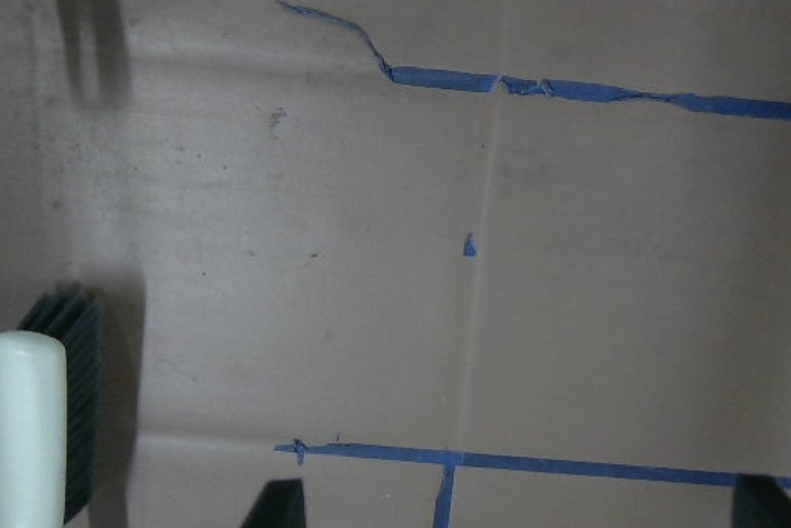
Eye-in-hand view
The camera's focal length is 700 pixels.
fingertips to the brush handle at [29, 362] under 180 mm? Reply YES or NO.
NO
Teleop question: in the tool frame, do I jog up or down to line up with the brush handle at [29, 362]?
down
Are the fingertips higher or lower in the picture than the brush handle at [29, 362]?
lower
